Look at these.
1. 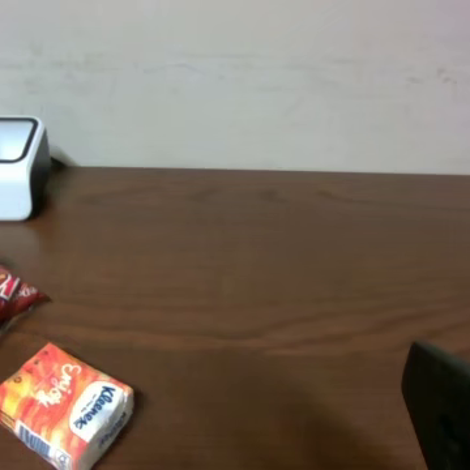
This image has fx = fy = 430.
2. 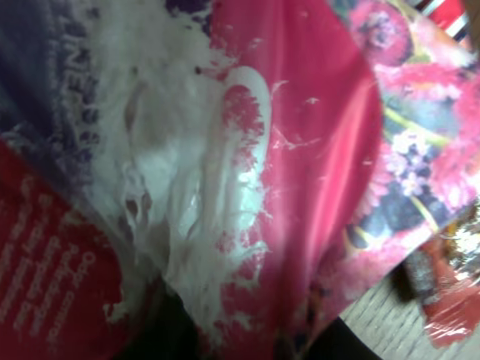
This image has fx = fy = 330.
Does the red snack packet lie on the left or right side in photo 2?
right
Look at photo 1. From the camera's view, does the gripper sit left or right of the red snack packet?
right
